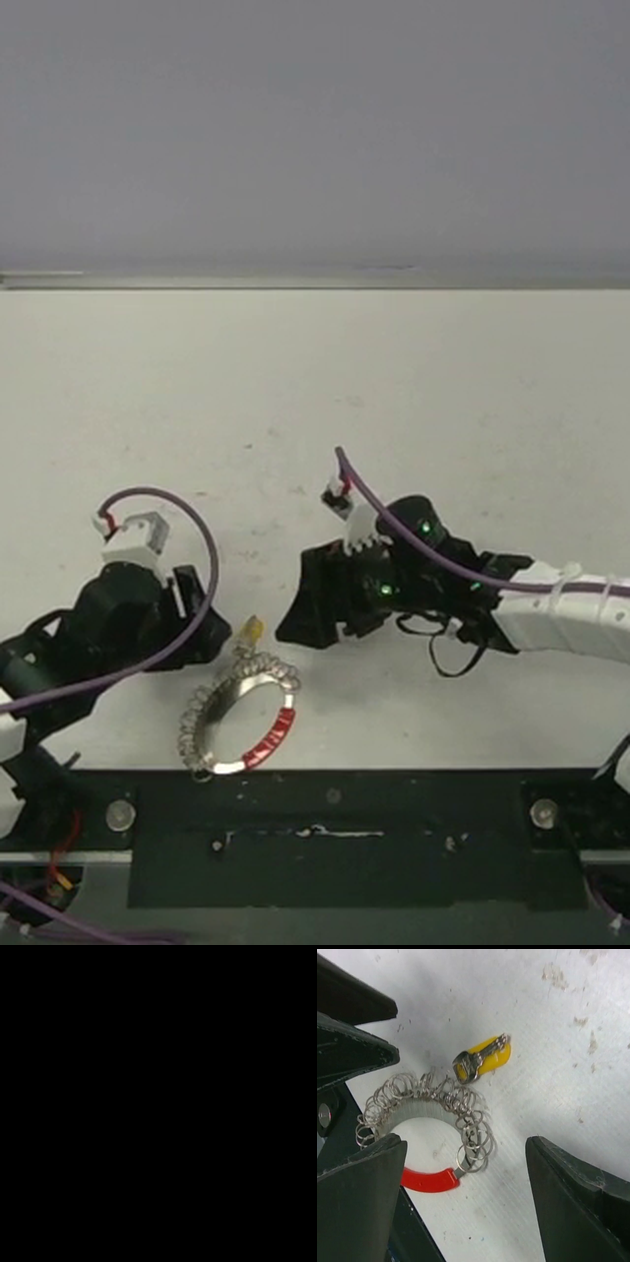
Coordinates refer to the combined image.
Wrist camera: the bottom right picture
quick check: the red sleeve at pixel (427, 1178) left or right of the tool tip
left
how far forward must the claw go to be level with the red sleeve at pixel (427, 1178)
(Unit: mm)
approximately 32 mm
